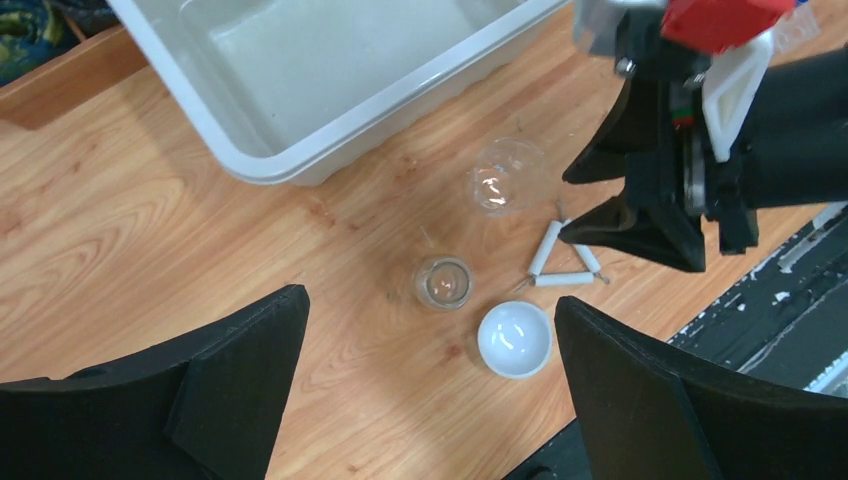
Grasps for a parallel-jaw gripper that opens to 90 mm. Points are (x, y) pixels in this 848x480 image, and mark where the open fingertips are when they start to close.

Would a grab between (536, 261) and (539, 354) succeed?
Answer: No

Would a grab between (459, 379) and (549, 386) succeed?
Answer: No

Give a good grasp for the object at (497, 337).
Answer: [[490, 381], [529, 292]]

